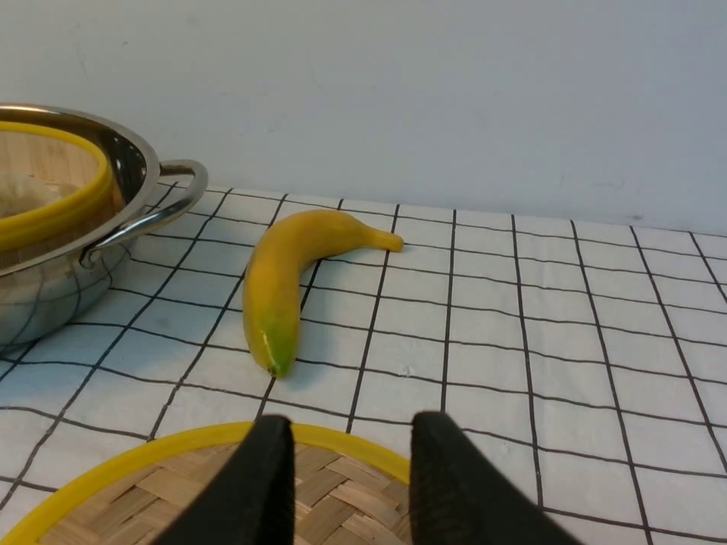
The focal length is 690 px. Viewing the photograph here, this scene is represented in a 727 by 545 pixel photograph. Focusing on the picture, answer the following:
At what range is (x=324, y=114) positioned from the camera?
1.654 feet

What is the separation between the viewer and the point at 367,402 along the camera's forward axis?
0.34 metres

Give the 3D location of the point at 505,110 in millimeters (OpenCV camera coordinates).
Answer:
(98, -113, 486)

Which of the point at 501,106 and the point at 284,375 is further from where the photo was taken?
the point at 501,106

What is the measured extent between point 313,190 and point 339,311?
0.16 m

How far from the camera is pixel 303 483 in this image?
289mm

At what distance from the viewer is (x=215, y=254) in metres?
0.46

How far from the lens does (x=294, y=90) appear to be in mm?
497

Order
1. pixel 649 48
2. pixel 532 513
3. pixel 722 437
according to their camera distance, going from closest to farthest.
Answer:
pixel 532 513 < pixel 722 437 < pixel 649 48

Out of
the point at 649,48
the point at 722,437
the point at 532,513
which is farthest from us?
the point at 649,48

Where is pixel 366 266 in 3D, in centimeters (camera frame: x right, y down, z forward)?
(0.2, -0.4, 45.6)

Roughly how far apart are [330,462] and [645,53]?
336 millimetres

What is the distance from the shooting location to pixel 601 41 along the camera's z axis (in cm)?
45.4

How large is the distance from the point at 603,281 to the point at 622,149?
10.2cm

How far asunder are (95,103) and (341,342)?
0.29m

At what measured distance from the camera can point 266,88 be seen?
498 mm

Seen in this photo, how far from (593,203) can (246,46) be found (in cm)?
27.6

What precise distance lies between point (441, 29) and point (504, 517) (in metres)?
0.43

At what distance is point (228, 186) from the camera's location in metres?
0.55

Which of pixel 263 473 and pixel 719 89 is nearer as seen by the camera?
pixel 263 473

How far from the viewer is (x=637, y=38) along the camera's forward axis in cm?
45.1

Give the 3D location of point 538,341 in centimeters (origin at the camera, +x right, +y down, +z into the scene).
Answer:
(9.9, 3.9, 39.5)

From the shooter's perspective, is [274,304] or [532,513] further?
[274,304]
